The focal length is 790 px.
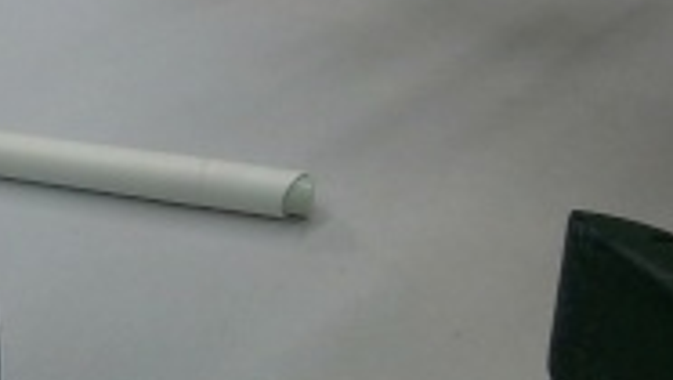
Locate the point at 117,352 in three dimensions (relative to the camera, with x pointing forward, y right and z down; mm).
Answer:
(176, -51, 38)

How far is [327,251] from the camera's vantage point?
0.206 metres

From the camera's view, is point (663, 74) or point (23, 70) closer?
point (23, 70)

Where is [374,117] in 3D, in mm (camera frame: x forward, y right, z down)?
(248, 10, -22)

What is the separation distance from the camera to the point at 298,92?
0.255 metres

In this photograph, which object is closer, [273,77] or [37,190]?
[37,190]

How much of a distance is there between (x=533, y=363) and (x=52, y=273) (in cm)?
11.7

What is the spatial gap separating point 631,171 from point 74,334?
0.161m

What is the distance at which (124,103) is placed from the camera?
24.4 centimetres

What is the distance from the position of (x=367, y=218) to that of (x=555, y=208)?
5.2 centimetres

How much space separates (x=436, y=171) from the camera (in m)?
0.232

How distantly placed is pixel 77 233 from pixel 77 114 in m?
0.052

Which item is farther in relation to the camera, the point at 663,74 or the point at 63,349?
the point at 663,74

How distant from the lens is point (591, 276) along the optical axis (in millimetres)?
96

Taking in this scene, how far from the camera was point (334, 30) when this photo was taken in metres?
0.282

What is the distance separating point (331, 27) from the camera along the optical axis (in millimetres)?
283

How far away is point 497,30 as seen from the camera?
28.9cm

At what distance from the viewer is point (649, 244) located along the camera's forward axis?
3.65 inches

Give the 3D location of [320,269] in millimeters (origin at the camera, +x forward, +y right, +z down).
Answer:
(201, -5, 20)

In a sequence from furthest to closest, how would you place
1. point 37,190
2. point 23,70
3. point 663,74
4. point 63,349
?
1. point 663,74
2. point 23,70
3. point 37,190
4. point 63,349

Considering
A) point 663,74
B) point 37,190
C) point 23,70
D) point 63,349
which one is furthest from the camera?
point 663,74

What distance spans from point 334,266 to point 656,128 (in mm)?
116

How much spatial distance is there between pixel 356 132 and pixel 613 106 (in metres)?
0.082
